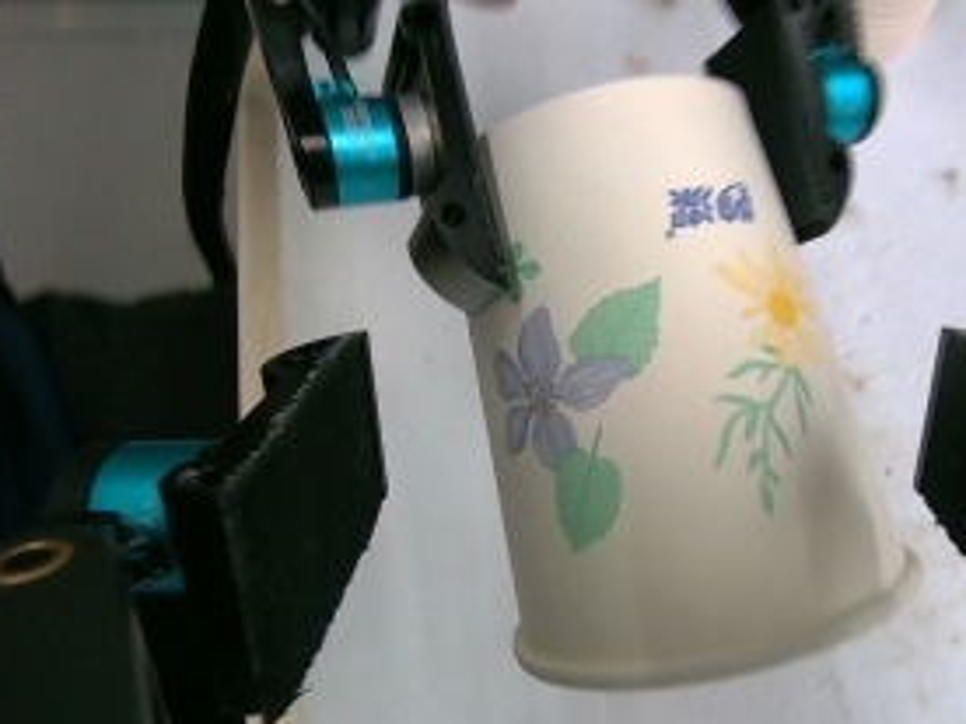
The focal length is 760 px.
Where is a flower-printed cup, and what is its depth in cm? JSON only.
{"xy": [708, 554], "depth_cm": 9.8}
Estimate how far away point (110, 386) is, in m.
0.338
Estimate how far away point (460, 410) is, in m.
0.238
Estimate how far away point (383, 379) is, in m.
0.242
